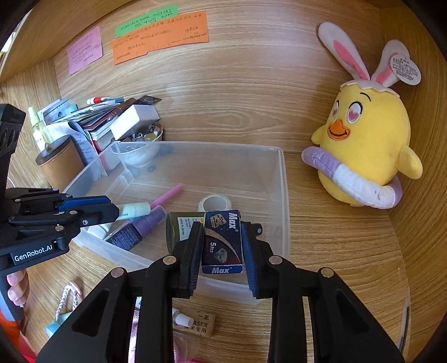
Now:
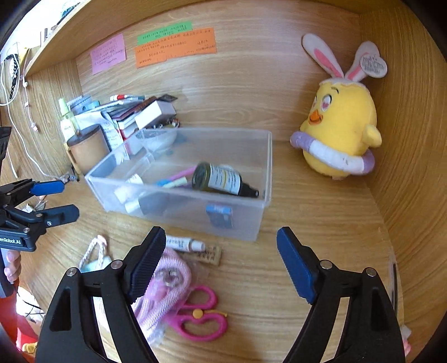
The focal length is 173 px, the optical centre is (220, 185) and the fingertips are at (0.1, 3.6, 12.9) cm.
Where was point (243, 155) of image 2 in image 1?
[243, 176]
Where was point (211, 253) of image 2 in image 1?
[201, 324]
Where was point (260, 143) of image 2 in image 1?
[266, 163]
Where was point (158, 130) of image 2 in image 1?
[136, 142]
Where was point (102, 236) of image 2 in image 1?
[74, 283]
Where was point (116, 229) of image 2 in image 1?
[90, 273]
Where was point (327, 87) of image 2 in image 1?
[355, 91]
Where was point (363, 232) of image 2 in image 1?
[383, 275]
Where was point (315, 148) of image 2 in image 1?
[342, 175]
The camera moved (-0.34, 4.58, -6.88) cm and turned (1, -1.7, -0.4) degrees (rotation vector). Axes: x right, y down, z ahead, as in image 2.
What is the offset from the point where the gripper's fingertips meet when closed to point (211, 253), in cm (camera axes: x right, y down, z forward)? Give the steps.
Same point in image 1: (201, 324)
Lens distortion: too large to triangulate
Depth by eye ≈ 18.0 cm
Right of the camera ≈ -1.0 cm
Down from the camera ≈ 7.6 cm
Offset = (right, down, depth) - fingertips = (-1.0, 7.6, 18.0) - (0.1, 3.6, 12.9) = (-1.1, 4.0, 5.1) cm
If I closed now, would that point be between the fingertips? no
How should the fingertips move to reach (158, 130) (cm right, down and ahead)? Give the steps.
Same point in image 1: (136, 142)
Lens distortion: too large to triangulate
Depth by eye ≈ 30.5 cm
Right of the camera ≈ -11.8 cm
Down from the camera ≈ -10.5 cm
Offset = (right, down, depth) - fingertips = (-11.8, -10.5, 30.5) - (0.1, 3.6, 12.9) = (-11.9, -14.1, 17.6) cm
If I closed now, would that point be between the fingertips? no
